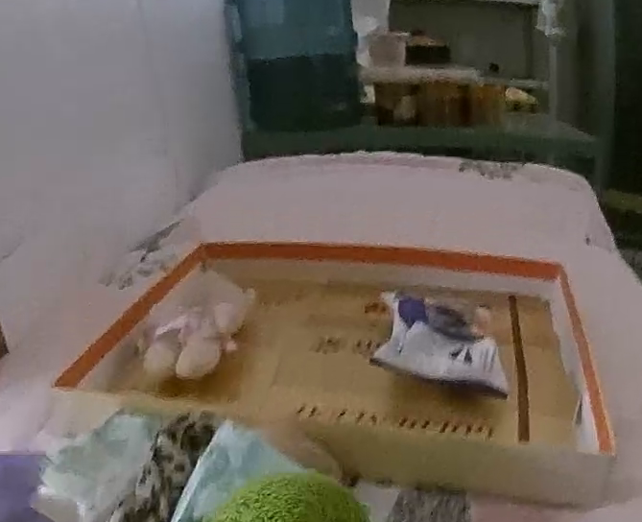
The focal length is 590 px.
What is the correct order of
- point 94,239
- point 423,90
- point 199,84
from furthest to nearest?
point 423,90
point 199,84
point 94,239

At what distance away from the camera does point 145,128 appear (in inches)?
30.11

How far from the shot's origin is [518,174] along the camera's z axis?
0.812 meters

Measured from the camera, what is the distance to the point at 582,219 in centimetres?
67.5

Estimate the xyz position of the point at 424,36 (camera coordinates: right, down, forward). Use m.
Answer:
(0.430, -0.928, 2.277)

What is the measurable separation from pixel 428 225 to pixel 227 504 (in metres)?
0.550

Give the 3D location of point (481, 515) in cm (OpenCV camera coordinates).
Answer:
(7.8, 11.3, 25.1)

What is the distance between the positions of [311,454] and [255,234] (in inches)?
15.83

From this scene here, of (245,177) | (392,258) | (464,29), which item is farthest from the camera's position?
(464,29)

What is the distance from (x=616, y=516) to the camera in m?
0.246

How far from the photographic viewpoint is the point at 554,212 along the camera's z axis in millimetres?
691

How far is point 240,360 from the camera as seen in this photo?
378 mm

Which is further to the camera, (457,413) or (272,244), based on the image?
(272,244)

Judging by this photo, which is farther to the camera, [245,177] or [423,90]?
[423,90]

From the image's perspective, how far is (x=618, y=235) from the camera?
7.076 ft

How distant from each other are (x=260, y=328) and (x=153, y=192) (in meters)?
0.429

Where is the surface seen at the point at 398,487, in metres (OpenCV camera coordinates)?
(0.039, 0.107, 0.270)

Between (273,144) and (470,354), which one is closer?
(470,354)

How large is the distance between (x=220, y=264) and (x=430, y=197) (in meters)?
0.327

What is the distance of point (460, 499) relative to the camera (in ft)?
0.854

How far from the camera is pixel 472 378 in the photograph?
12.33 inches

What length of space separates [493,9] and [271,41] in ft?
4.834

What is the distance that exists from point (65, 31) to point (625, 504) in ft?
2.059
